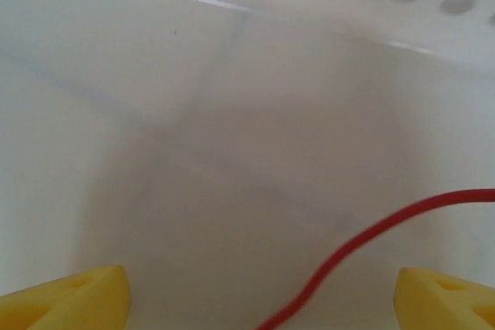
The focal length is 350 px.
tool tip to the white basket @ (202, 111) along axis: 0.033 meters
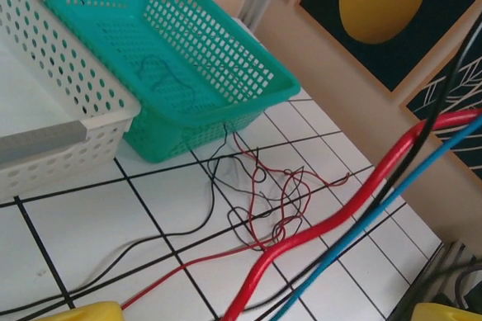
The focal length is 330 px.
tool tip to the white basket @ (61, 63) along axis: 0.297 meters
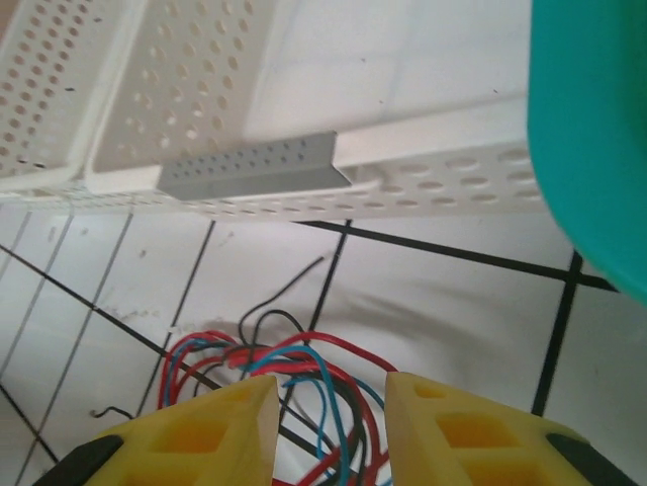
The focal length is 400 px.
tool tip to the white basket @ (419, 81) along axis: 0.148 meters
